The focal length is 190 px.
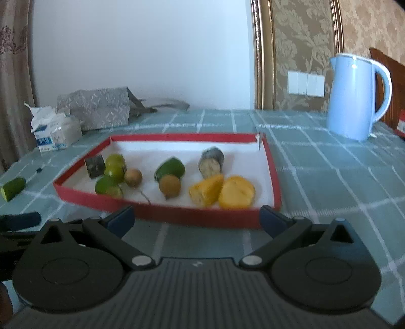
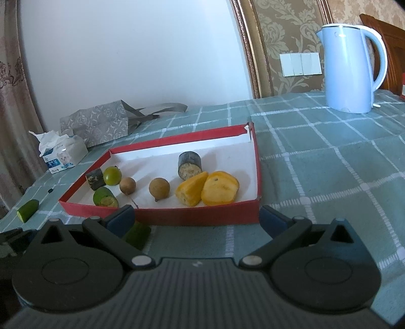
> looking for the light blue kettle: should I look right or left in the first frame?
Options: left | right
right
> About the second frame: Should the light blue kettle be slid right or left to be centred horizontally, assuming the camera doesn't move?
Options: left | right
left
